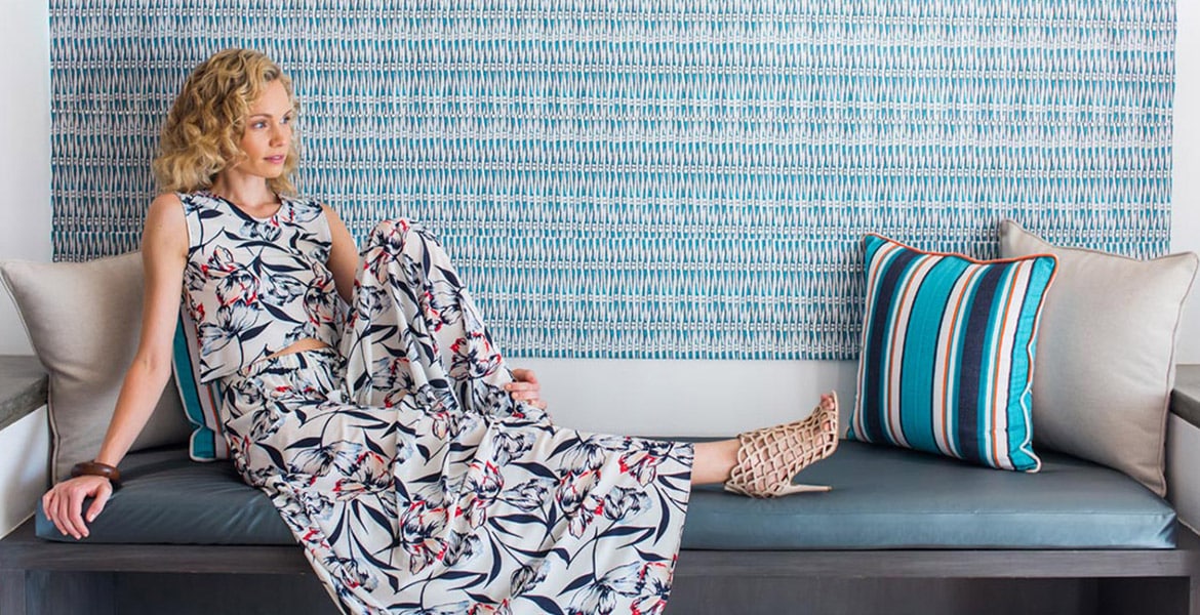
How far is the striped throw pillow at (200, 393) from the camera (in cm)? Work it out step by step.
Endpoints: (182, 312), (211, 461)
Actual size ≈ 32.4 cm
Size in the image = √((211 - 182)² + (461 - 312)²) = 152 px
Focal length ≈ 1120 px
Depth = focal length · actual size / size in the image = 1120 · 32.4 / 152 = 238.7 cm
